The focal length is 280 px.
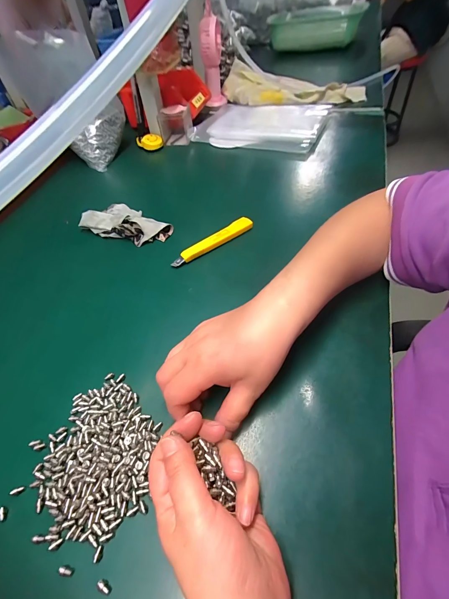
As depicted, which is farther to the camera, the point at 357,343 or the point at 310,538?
the point at 357,343

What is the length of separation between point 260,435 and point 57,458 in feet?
0.59

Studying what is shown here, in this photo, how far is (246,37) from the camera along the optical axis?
846 mm

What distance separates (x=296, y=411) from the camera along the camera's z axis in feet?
0.80

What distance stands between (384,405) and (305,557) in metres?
0.14

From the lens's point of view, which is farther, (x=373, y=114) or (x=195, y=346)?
(x=373, y=114)

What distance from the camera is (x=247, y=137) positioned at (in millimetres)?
599

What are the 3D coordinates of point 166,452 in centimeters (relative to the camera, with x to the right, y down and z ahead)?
(-3.8, 10.0, 16.9)

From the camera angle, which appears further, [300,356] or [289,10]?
[289,10]

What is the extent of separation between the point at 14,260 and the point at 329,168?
0.50 metres

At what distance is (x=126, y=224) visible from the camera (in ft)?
1.37

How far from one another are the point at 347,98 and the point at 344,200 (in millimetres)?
308

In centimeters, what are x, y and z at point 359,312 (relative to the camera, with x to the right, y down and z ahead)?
(14.3, 1.8, 30.8)

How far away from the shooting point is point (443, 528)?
173 mm

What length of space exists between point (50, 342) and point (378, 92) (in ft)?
3.11

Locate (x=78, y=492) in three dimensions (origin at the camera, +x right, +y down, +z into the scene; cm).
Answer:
(-11.9, 15.7, 20.6)

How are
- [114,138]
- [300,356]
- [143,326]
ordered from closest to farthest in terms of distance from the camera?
[300,356], [143,326], [114,138]

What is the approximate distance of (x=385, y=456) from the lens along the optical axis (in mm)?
217

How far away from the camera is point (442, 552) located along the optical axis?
0.547 feet

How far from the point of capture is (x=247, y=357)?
0.21 metres

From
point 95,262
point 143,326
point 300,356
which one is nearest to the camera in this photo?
point 300,356

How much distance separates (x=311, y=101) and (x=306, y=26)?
19.10 inches

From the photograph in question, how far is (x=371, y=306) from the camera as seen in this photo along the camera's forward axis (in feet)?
1.02
